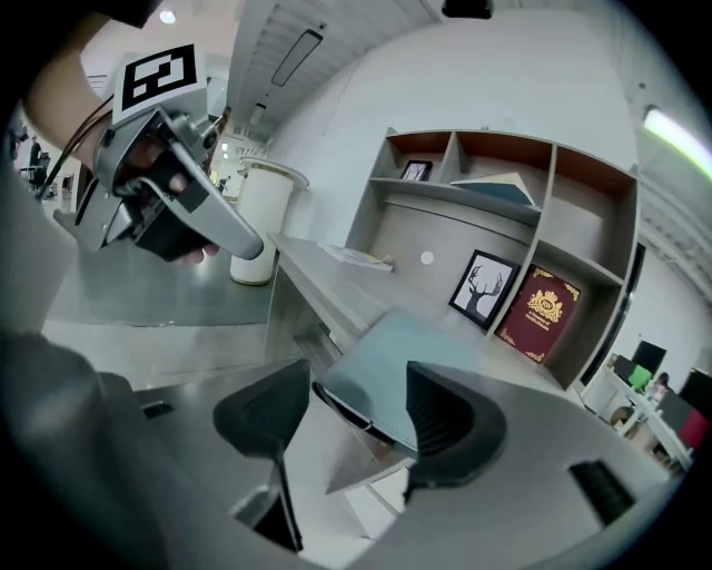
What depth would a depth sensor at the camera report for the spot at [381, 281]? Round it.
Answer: From the lens, the spot at [381, 281] is about 48 centimeters away.
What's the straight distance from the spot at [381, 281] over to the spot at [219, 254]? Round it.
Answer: The distance of the spot at [381, 281] from the spot at [219, 254] is about 150 centimeters.
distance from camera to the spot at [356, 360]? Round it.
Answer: The estimated depth of the spot at [356, 360] from the camera is 14 centimeters.
